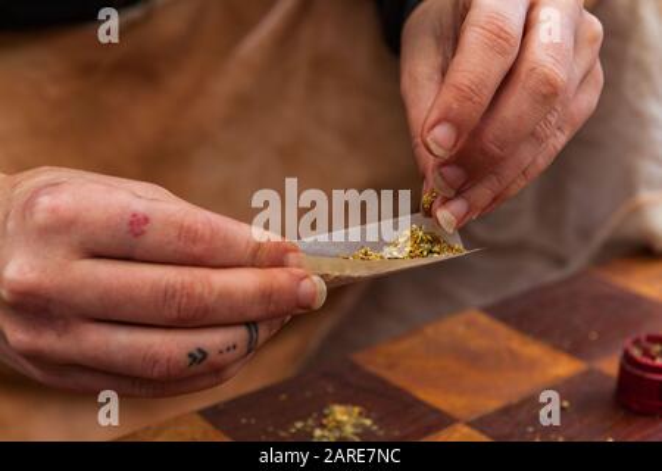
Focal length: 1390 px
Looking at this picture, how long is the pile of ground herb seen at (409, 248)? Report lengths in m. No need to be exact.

0.04 meters

